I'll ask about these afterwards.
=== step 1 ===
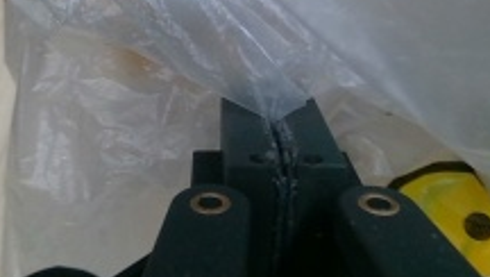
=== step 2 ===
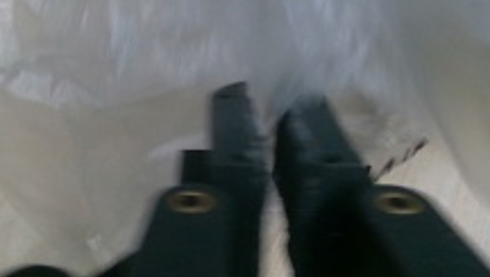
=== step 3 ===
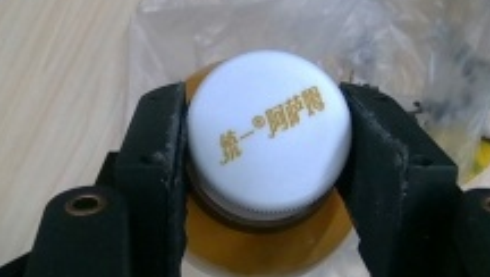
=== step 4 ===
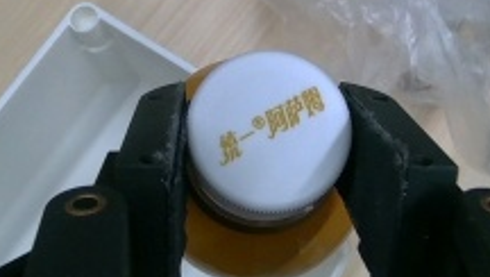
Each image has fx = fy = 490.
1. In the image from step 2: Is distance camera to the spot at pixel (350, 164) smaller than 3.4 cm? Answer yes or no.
No
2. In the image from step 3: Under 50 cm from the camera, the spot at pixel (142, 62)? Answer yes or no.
Yes
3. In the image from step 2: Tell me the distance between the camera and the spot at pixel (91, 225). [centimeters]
19.4 cm
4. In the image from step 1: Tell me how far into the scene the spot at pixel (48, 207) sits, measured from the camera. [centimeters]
20.3 cm
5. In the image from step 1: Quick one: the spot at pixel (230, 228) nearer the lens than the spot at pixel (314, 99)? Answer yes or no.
Yes
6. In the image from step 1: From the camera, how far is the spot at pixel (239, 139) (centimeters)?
9.3 cm
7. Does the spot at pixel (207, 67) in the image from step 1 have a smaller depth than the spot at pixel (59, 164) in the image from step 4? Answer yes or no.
Yes
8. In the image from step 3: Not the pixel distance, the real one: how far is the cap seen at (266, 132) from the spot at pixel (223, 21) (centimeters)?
29.5 cm
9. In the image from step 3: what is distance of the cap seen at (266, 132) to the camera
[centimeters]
9.0 cm
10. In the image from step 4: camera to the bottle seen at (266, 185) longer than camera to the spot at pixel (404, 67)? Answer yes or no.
No
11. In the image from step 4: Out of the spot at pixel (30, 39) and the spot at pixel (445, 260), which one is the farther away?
The spot at pixel (30, 39)
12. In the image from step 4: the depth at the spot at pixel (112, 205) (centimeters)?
7.0 cm
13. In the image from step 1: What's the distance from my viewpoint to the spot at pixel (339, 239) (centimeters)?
7.6 cm
